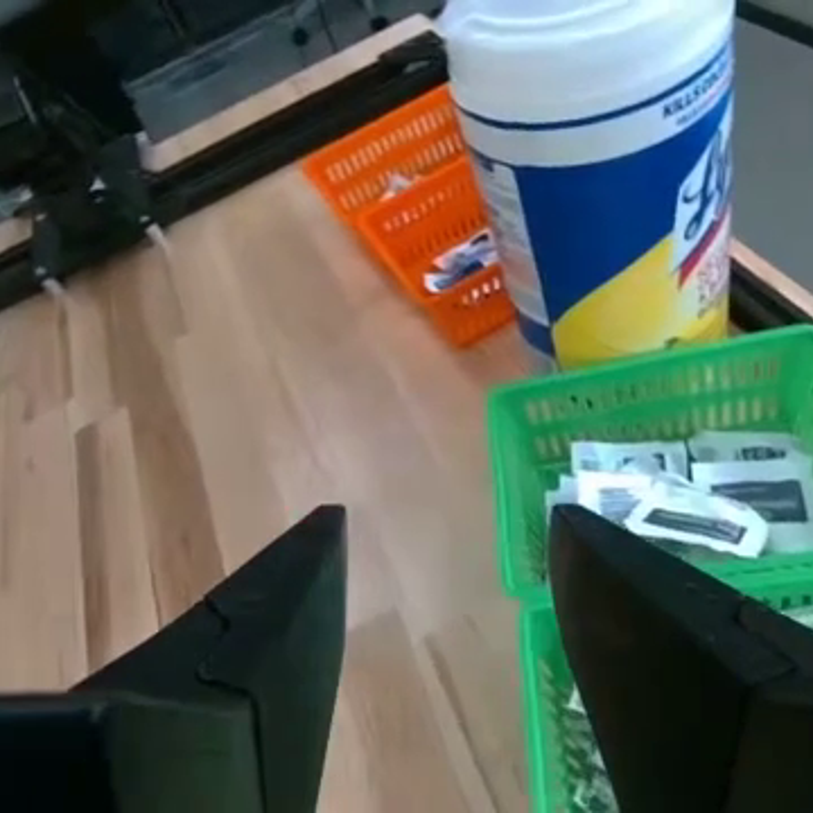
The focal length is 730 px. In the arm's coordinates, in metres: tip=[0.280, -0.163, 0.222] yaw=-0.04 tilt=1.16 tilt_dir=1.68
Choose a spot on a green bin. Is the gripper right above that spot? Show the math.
Green bin: at (759, 382)
Going straight down, the gripper lands: below the image
Offset right in the image ≈ 0.108 m
Offset up in the image ≈ 0.184 m
Image right, in the arm's axes = (cos(yaw), sin(yaw)) = (cos(-0.04), sin(-0.04)) = (0.999, -0.040)
Image up, in the arm's axes = (-sin(yaw), cos(yaw)) = (0.040, 0.999)
Move = offset right * image right + offset up * image up = 0.108 * (0.999, -0.040) + 0.184 * (0.040, 0.999) = (0.115, 0.179) m
Goal = tip + move = (0.280, -0.163) + (0.115, 0.179) = (0.395, 0.016) m
Length of the move = sqrt(0.115^2 + 0.179^2) = 0.213 m
Lined up (within 0.02 m)? 0.213 >= 0.02, so no
